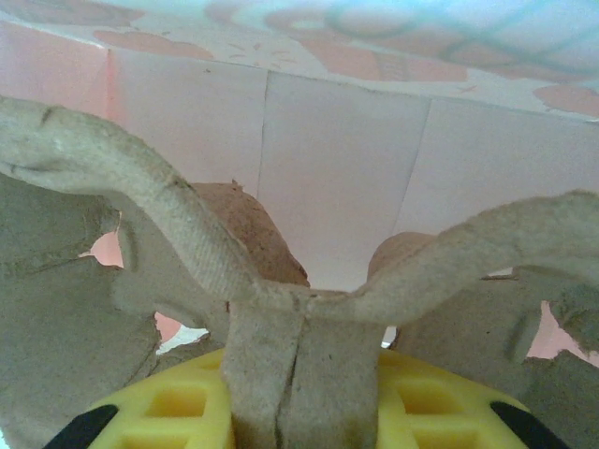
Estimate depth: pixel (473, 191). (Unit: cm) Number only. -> 14.9
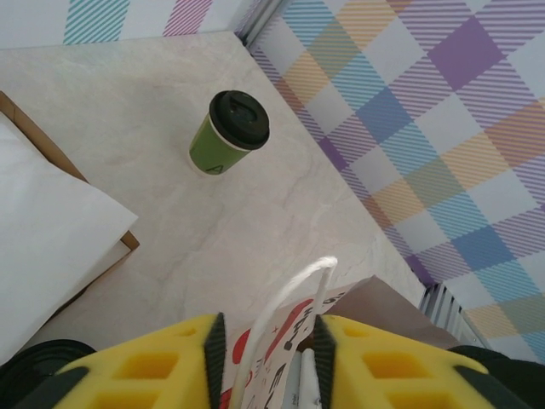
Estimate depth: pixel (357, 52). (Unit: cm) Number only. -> 67.6
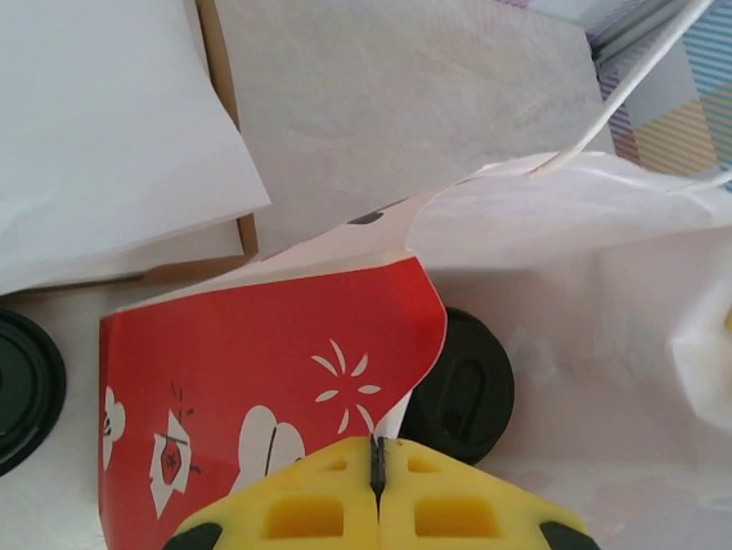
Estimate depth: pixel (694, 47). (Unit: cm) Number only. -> 60.1
